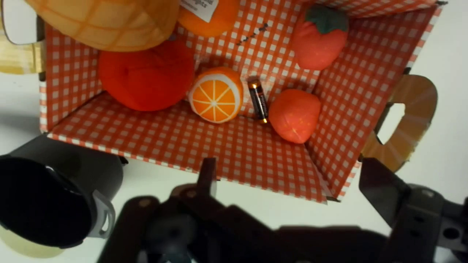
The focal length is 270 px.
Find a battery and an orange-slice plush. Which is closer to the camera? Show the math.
Battery: pixel (257, 100), depth: about 29.2 cm
Orange-slice plush: pixel (216, 95), depth: about 26.0 cm
Compare the depths: 26.0 < 29.2
Closer: orange-slice plush
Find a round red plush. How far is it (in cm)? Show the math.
Position in the image: (146, 76)
Edge pixels: (102, 85), (193, 70)
Apparent size = sqrt((193 - 102)^2 + (85 - 70)^2) = 92 px
Physical size: about 7.9 cm
Distance = focal length * physical size / apparent size = 270 * 7.9 / 92 = 23.2 cm
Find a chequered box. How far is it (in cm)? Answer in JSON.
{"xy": [256, 157], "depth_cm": 26.6}
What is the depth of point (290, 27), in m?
0.272
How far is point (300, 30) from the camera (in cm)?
23.8
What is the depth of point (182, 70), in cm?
23.7
